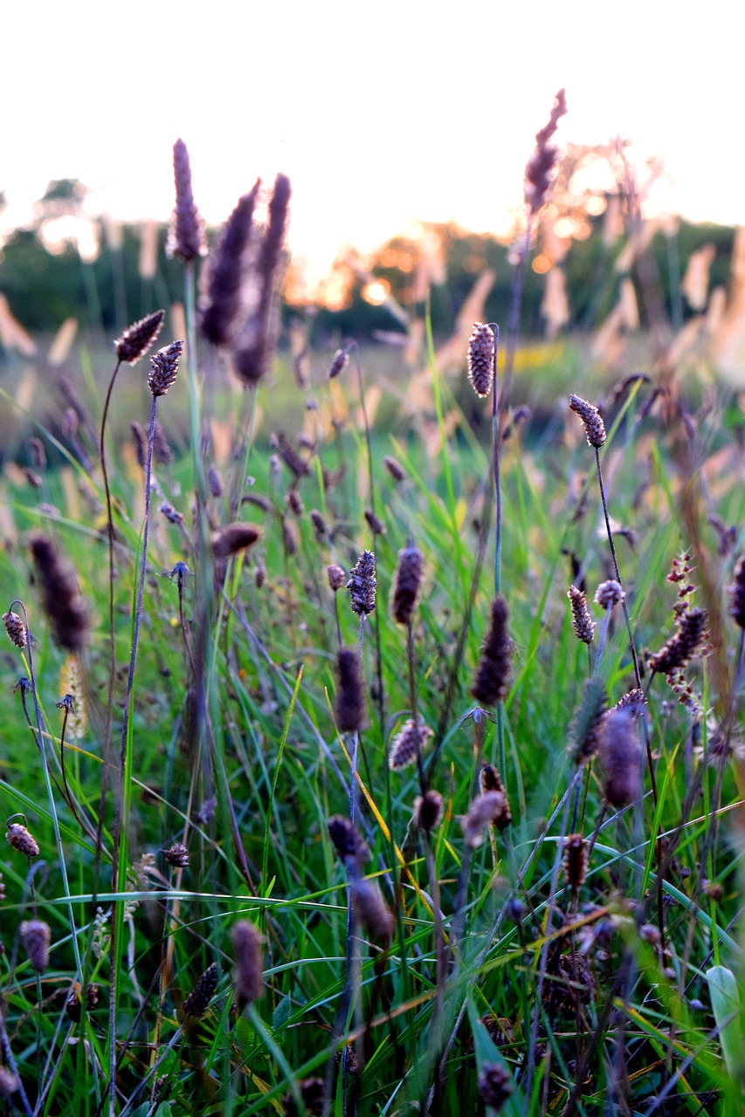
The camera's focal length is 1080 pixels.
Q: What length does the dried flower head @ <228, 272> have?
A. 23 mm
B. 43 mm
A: B
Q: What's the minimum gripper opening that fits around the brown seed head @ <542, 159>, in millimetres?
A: 9 mm.
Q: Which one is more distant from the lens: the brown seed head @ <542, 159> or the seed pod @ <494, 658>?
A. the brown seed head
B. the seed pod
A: A
